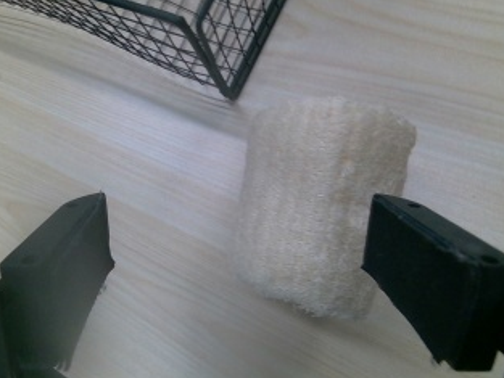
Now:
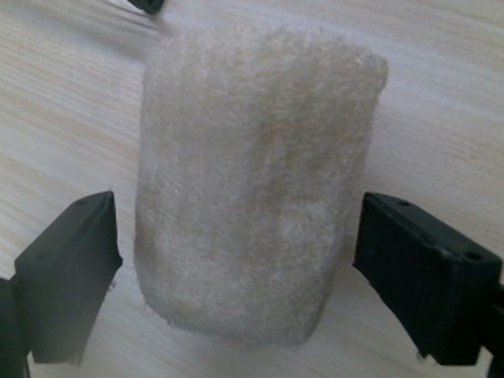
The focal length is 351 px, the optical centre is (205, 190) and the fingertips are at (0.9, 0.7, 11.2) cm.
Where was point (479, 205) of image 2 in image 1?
[485, 233]
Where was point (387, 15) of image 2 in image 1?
[398, 102]
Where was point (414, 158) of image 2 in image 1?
[430, 198]
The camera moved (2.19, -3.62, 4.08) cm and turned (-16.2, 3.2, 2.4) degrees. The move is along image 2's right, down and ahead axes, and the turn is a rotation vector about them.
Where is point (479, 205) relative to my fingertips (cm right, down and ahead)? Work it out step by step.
Same point in image 1: (485, 233)
Lens distortion: small
Without the rotation = (485, 233) rotated by (16.2, -3.2, -2.4) degrees = (456, 122)
Parallax in y = 122 − 205 = -83 px
Pixels from centre = 122 − 190 = -68 px
Depth = (focal length × move down − pixels from centre × move ahead) ÷ parallax = (351 × (-3.62) − (-68) × 4.08) ÷ (-83) = (-1270.62 − (-277.44)) ÷ (-83) = -993.18 ÷ (-83) = 12.0 cm
Right of the camera = (x − centre x) × depth ÷ focal length = (479 − 205) × 12.0 ÷ 351 = 9.4 cm
Down from the camera = (y − centre y) × depth ÷ focal length = (205 − 190) × 12.0 ÷ 351 = 0.5 cm
Offset = (right, down, depth) − fingertips = (9.4, 0.5, 12.0) − (0.9, 0.7, 11.2) = (8.5, -0.2, 0.8) cm
Would the fingertips close on that exact spot? no
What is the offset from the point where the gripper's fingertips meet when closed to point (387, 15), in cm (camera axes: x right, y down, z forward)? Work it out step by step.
Same point in image 1: (398, 102)
Lens distortion: small
Without the rotation = (398, 102) rotated by (16.2, -3.2, -2.4) degrees = (389, -19)
Parallax in y = -19 − 15 = -34 px
Pixels from centre = -19 − 190 = -209 px
Depth = (focal length × move down − pixels from centre × move ahead) ÷ parallax = (351 × (-3.62) − (-209) × 4.08) ÷ (-34) = (-1270.62 − (-852.72)) ÷ (-34) = -417.9 ÷ (-34) = 12.3 cm
Right of the camera = (x − centre x) × depth ÷ focal length = (387 − 205) × 12.3 ÷ 351 = 6.4 cm
Down from the camera = (y − centre y) × depth ÷ focal length = (15 − 190) × 12.3 ÷ 351 = -6.1 cm
Offset = (right, down, depth) − fingertips = (6.4, -6.1, 12.3) − (0.9, 0.7, 11.2) = (5.5, -6.8, 1.1) cm
Would the fingertips close on that exact spot? no
